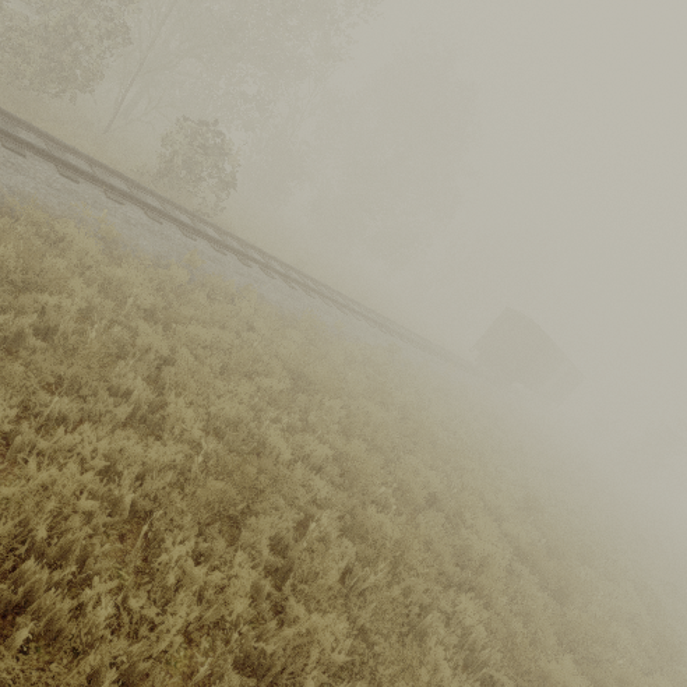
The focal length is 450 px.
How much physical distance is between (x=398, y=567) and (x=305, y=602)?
1868 mm

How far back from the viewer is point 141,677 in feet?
11.0

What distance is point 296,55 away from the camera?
26.1 m

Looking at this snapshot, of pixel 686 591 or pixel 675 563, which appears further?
pixel 675 563

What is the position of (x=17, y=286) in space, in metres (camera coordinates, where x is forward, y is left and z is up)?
(5.88, 4.39, 0.77)

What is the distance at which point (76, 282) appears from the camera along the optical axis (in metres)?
6.17

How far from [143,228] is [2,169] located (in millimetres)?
2780

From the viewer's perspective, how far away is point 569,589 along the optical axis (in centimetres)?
929

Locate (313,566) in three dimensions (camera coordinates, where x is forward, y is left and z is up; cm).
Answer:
(484, 32, -234)

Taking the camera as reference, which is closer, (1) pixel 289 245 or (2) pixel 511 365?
(1) pixel 289 245

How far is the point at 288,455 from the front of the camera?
6.16 meters

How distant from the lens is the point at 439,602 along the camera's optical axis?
6.04 metres

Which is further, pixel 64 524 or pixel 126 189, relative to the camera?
pixel 126 189

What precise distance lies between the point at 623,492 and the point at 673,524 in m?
7.86

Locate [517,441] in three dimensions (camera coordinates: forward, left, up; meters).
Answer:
(19.04, -7.25, -4.06)

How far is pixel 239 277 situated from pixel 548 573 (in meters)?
9.74

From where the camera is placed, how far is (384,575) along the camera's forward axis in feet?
18.2

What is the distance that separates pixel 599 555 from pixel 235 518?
41.0ft

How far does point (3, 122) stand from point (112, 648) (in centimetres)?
1060

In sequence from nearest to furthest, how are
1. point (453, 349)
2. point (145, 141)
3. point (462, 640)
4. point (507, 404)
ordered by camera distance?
point (462, 640) < point (145, 141) < point (507, 404) < point (453, 349)

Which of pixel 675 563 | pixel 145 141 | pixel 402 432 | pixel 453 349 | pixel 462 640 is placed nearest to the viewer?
pixel 462 640
